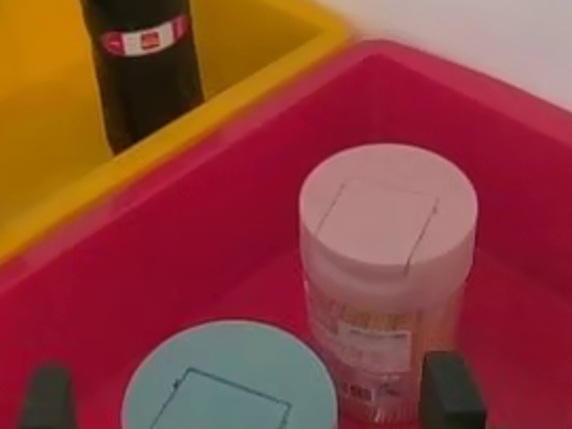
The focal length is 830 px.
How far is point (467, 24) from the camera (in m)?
0.298
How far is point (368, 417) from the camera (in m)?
0.271
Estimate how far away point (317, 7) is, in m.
0.345
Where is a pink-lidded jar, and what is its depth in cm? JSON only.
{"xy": [387, 210], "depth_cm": 23.2}
